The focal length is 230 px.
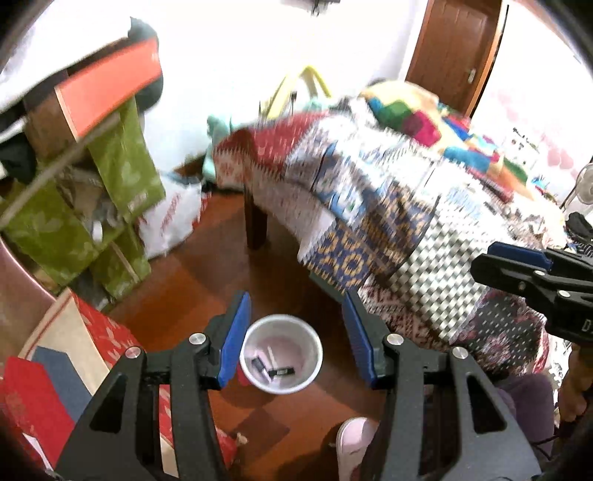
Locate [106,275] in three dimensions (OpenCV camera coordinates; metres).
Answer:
(-0.596, 0.117, 0.522)

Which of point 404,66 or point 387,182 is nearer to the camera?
point 387,182

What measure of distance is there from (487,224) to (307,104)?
82.1 cm

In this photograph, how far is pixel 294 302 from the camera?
741mm

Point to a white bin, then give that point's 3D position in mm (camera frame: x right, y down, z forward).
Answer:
[282, 357], at (-41, 343, 594)

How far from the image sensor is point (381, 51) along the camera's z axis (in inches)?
61.17

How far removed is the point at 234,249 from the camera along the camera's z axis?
2.727 feet

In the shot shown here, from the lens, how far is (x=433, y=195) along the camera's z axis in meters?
0.43

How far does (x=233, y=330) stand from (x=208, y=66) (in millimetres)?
1079

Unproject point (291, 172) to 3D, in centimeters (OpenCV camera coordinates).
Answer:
(-0.9, -13.1, 44.1)

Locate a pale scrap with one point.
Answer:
(242, 439)

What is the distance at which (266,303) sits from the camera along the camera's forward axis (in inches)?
28.51

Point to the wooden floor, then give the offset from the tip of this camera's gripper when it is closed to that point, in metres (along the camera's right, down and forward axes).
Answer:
(193, 296), offset (-0.349, 0.160, 0.567)

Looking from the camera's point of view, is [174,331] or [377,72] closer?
[174,331]

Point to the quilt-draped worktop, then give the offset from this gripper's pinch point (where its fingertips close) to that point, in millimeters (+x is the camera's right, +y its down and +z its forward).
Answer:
[408,207], offset (211, -94, 262)

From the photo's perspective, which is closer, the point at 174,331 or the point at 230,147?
the point at 230,147

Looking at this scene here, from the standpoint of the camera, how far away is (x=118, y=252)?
538 mm

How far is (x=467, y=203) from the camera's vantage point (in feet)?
1.42

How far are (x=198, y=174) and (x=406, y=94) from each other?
1.06m

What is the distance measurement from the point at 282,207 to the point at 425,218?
0.30 m

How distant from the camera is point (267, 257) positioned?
32.79 inches
